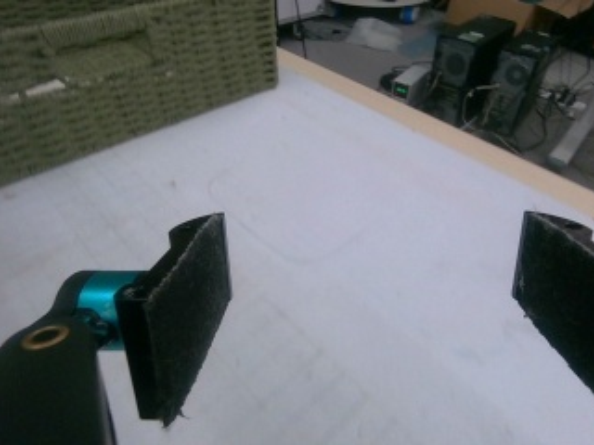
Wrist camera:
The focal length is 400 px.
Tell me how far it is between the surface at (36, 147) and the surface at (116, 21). About 13.4 centimetres.
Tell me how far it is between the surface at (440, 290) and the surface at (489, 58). About 160.0 centimetres.
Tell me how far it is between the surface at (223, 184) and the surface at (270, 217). About 6.5 centimetres.
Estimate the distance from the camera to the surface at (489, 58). About 155.5 centimetres.
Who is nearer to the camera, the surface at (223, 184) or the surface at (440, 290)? The surface at (440, 290).
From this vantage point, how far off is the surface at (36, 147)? About 38.1 centimetres.
